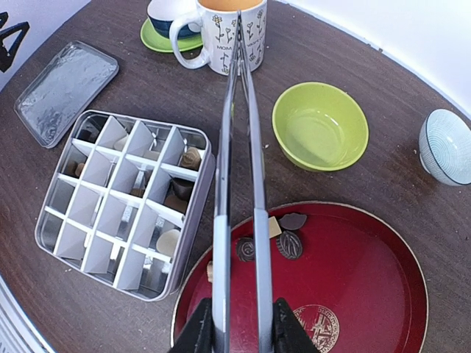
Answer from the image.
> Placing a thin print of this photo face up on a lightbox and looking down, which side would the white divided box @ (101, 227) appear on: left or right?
Left
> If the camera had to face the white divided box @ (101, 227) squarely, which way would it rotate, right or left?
Left
